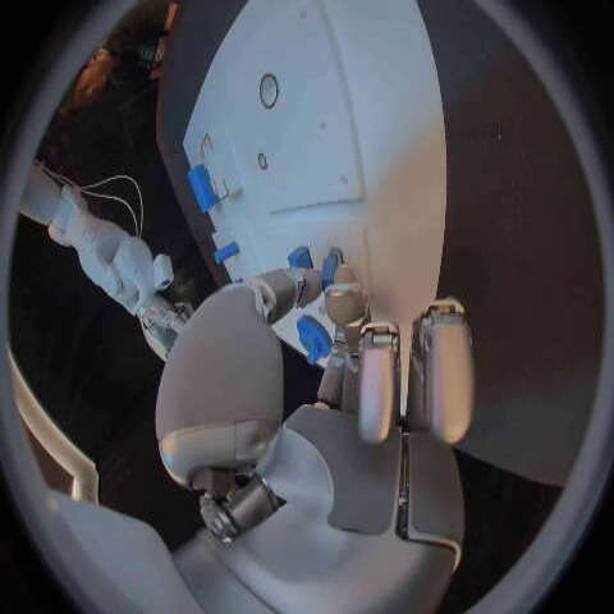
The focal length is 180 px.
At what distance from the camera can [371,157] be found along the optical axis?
0.286 feet

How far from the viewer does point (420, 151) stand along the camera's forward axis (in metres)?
0.069

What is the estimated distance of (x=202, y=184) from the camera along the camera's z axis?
0.196 meters

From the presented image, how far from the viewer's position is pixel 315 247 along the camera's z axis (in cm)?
15.3

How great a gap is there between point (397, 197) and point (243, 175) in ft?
0.497

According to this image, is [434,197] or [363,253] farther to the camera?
[363,253]

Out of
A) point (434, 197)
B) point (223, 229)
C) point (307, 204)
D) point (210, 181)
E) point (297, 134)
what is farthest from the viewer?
point (223, 229)

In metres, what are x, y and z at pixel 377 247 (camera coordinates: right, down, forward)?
(0.049, -0.035, 0.117)

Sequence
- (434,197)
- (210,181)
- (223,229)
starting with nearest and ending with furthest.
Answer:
1. (434,197)
2. (210,181)
3. (223,229)

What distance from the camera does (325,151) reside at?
98mm

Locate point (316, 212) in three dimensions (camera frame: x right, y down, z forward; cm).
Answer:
(0.6, -6.1, 13.3)

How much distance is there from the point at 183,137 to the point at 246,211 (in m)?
0.188

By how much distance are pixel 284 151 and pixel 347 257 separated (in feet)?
0.278

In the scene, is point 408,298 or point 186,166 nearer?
point 408,298

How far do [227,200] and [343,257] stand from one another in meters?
0.175

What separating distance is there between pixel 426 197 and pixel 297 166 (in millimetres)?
92

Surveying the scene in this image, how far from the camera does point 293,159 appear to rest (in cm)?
11.5

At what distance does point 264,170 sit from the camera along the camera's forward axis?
13.8 centimetres

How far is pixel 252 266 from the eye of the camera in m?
0.252

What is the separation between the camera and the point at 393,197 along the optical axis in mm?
93

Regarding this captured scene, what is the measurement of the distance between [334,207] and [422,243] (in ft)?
0.214

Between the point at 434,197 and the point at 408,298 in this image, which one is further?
the point at 408,298

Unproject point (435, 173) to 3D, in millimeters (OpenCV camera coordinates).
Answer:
(68, -59, 69)
